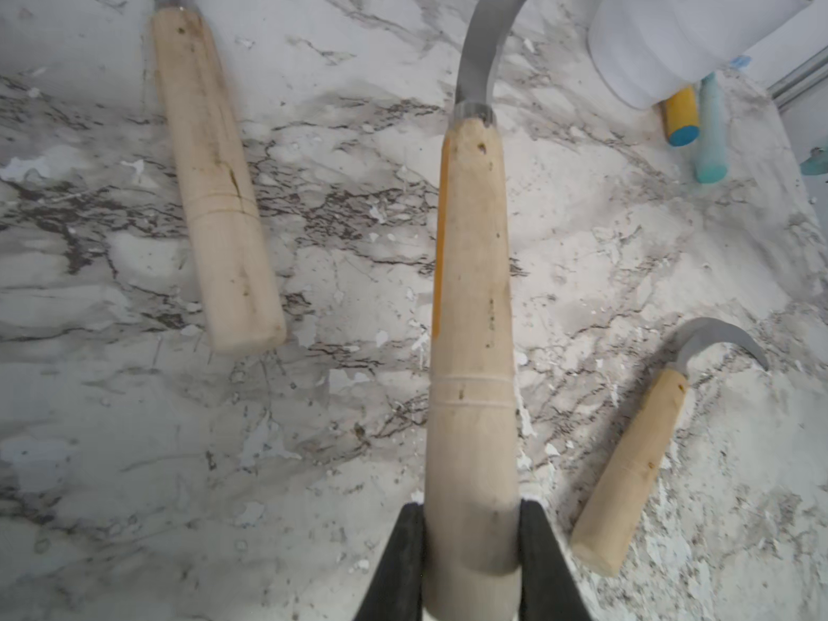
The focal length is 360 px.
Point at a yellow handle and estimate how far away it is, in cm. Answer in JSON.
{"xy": [610, 517], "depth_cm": 17.4}
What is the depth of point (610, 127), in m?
0.301
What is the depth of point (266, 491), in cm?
12.7
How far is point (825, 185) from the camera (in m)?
0.548
